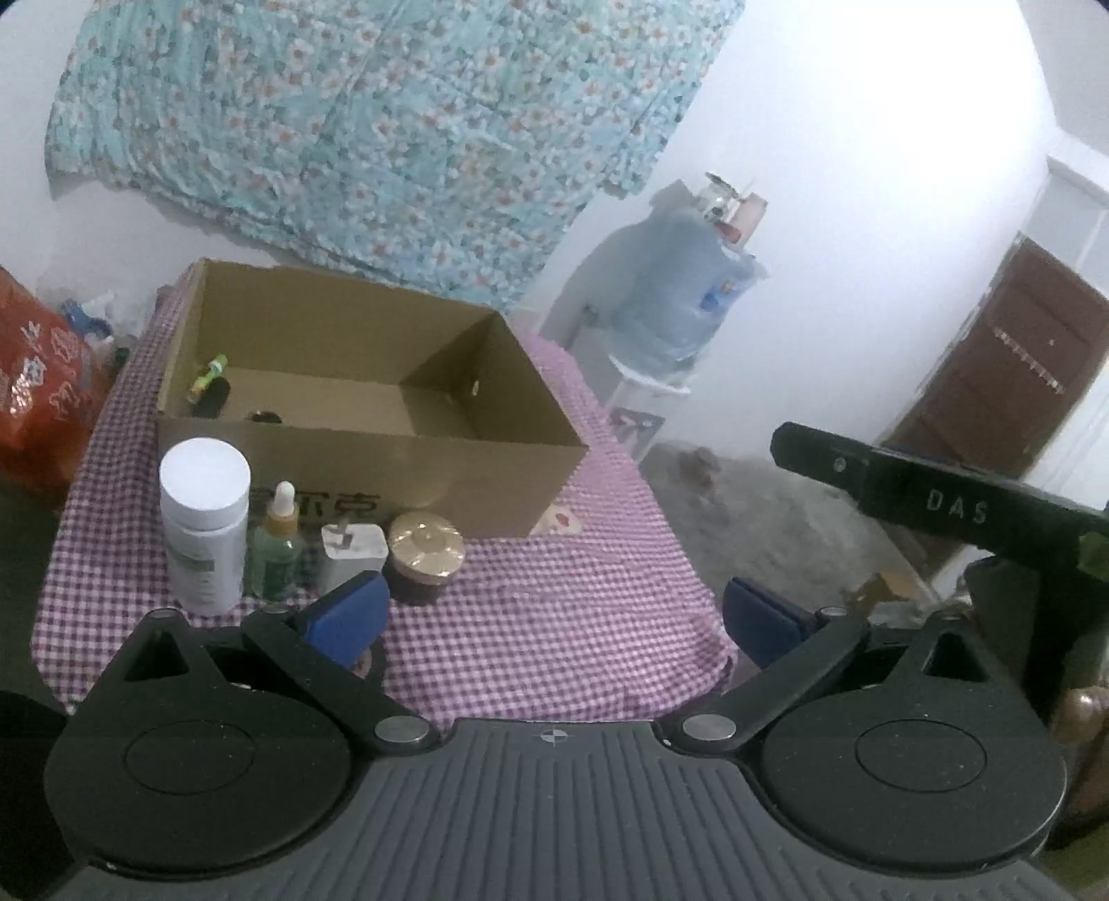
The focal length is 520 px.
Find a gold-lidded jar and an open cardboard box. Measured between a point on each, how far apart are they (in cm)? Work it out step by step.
Gold-lidded jar: at (424, 555), depth ≈ 32.1 cm
Open cardboard box: at (388, 479), depth ≈ 31.3 cm
Difference in the image plane ≈ 5.3 cm
Depth difference = 32.1 − 31.3 = 0.8 cm
Distance = √(difference in the image plane² + depth difference²) = √(5.3² + 0.8²) = 5.4 cm
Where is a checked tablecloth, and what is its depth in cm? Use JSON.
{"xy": [568, 610], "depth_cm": 39.6}
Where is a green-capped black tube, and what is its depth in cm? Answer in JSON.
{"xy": [208, 378], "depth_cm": 35.8}
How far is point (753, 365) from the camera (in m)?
1.652
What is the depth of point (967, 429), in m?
2.049
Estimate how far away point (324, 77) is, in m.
0.688
